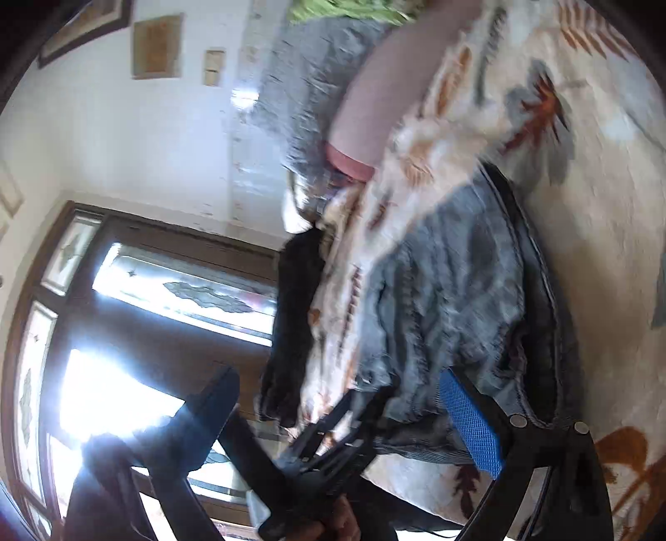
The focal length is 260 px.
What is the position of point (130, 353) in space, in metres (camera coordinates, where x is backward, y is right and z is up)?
(-1.021, -1.118, -0.319)

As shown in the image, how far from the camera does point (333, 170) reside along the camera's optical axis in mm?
757

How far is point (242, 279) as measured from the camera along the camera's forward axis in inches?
55.34

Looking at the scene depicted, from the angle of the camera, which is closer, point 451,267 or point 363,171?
point 451,267

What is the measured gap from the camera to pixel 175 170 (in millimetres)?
1082

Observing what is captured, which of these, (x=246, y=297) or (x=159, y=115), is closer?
(x=159, y=115)

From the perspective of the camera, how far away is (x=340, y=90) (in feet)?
1.64

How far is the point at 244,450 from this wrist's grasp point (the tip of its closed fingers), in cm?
9.7

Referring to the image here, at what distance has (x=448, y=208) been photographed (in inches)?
6.97

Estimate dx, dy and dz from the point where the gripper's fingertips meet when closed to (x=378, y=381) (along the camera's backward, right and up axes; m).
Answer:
(-0.097, 0.037, -0.045)

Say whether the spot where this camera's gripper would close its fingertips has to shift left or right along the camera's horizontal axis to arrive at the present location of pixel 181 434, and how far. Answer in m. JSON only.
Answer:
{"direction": "left", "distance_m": 0.049}

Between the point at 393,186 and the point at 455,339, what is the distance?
382 millimetres

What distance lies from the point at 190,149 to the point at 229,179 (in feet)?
0.91

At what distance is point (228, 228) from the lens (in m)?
1.47

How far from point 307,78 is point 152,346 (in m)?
1.36

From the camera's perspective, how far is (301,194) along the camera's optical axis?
2.786 feet

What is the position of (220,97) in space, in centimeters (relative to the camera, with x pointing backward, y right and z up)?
(-72.6, -47.4, 79.4)

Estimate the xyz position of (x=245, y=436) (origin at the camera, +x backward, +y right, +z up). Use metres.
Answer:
(-0.148, -0.063, -0.097)

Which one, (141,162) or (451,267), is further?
(141,162)

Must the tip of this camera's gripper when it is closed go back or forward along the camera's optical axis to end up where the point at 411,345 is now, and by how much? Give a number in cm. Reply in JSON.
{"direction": "forward", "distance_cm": 6.5}

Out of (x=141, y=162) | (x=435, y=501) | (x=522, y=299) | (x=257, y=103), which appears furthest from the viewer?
(x=141, y=162)

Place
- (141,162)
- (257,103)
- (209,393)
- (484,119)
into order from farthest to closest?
(141,162), (257,103), (484,119), (209,393)

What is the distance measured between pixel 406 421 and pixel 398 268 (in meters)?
0.14

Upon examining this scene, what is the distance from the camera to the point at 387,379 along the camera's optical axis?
21.5cm

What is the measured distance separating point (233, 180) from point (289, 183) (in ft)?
1.56

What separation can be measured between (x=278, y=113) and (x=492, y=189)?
753 mm

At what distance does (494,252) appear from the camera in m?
0.14
